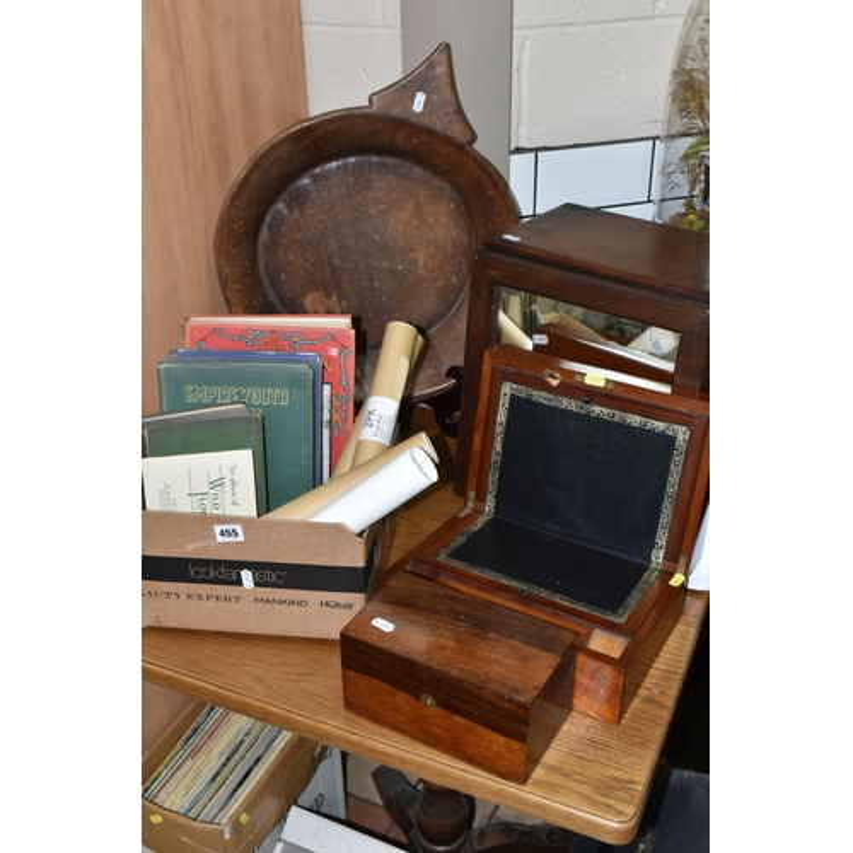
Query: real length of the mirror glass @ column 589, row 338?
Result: close to 0.25m
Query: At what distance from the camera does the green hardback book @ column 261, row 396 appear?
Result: Looks like 1.89m.
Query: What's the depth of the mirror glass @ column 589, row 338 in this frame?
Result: Maybe 1.91m.
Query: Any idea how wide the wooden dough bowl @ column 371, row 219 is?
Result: Close to 0.45m.
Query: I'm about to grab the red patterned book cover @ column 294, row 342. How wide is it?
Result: 0.23m or so.
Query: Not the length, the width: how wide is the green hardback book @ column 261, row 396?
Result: Approximately 0.21m.
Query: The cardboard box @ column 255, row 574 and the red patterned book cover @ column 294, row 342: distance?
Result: Close to 0.35m.
